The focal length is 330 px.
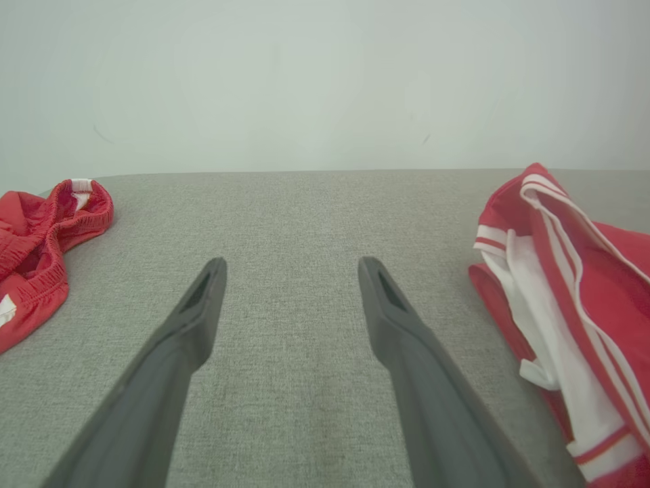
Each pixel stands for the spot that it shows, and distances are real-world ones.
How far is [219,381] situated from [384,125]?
54.5cm

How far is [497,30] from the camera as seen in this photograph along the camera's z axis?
550mm

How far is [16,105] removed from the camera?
0.508 meters

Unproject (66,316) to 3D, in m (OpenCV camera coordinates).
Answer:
(-0.184, 0.051, 0.207)

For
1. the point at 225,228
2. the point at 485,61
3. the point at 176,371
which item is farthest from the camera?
the point at 485,61

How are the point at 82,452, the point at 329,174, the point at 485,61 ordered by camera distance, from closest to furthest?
the point at 82,452 → the point at 329,174 → the point at 485,61

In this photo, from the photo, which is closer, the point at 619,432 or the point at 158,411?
the point at 158,411

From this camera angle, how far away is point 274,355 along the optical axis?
19.5cm

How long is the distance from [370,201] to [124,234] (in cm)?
25.3

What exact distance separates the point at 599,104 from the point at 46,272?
0.858 metres

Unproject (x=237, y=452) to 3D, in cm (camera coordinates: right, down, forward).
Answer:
(-4.3, 10.5, 15.2)

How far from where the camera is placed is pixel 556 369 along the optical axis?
167mm

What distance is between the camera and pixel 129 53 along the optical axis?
50.1cm

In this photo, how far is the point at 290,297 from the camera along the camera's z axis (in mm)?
232

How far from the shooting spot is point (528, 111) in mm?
620

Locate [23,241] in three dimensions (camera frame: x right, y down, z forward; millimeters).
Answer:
(-236, -3, 224)

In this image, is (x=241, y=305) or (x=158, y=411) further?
(x=241, y=305)

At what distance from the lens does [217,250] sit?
27.2 cm

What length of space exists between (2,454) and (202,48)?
570mm

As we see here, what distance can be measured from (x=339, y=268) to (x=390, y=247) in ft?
0.175

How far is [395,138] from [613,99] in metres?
0.399

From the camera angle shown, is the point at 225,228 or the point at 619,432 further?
the point at 225,228

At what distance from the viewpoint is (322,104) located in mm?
577
